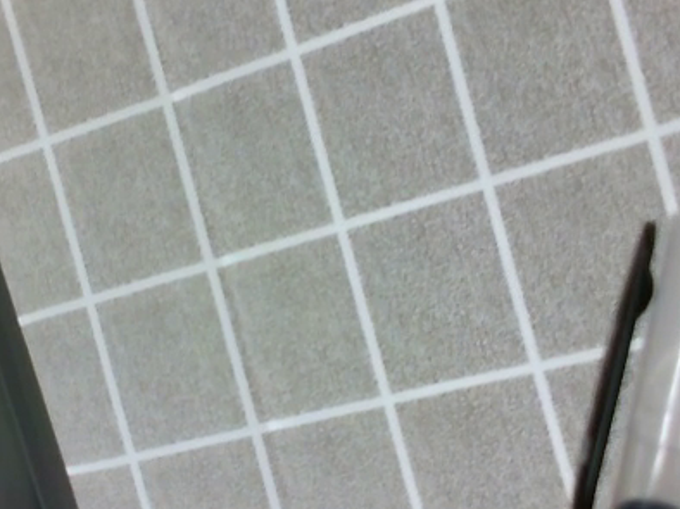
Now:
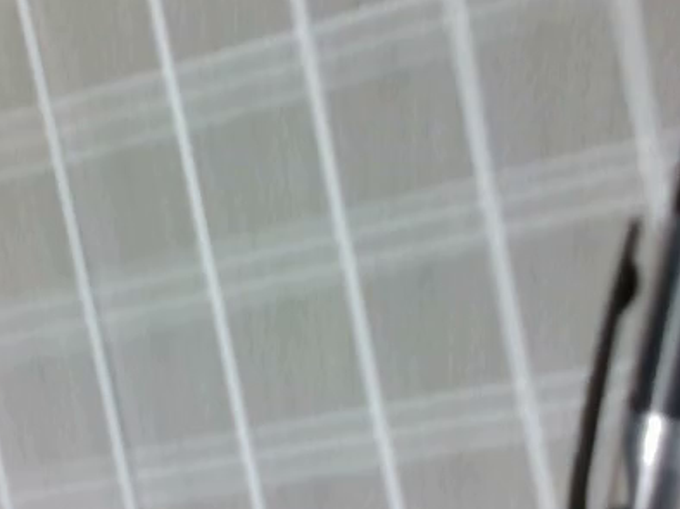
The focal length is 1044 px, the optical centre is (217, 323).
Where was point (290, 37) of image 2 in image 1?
out of view
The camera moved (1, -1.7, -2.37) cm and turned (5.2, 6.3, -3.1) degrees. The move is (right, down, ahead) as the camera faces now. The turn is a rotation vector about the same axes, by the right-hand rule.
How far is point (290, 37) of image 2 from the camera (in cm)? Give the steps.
Same point in image 1: out of view, so can't triangulate
Depth ~ 29.3 cm
